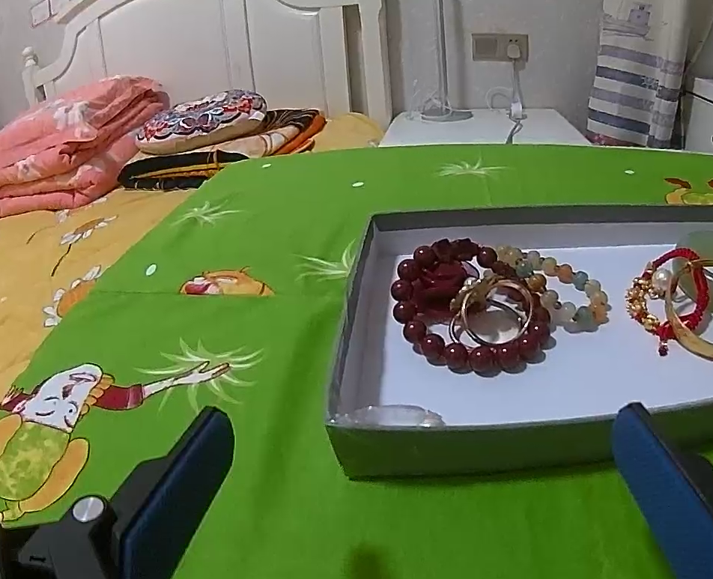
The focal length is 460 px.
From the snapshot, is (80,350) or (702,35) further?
(702,35)

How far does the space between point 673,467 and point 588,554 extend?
0.075m

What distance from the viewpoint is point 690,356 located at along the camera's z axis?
7.18 inches

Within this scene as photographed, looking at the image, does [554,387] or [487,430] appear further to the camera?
[554,387]

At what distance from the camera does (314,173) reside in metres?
0.471

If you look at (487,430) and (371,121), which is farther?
(371,121)

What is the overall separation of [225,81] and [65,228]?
2.409ft

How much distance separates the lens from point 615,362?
191 millimetres

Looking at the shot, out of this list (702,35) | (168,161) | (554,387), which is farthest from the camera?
(168,161)

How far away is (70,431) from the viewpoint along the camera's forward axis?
8.02 inches

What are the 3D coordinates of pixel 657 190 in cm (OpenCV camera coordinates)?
(27.1, -9.1, 34.8)

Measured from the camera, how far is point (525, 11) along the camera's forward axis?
1.128 metres

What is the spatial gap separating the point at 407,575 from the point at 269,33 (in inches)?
58.35

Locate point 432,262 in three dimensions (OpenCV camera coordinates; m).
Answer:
(0.039, -0.014, 0.235)

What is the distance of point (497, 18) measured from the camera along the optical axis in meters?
1.160

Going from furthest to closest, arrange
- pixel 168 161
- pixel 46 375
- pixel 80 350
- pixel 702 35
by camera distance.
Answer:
pixel 168 161
pixel 702 35
pixel 80 350
pixel 46 375

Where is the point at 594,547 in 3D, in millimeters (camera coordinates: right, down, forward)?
(78, 90, 124)

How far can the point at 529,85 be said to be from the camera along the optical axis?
1.253m

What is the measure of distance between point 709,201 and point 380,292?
0.317m

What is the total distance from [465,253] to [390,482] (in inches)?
4.96

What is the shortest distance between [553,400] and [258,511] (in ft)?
0.426

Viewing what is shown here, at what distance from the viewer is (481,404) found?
18.7cm

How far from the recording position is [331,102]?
4.496 ft
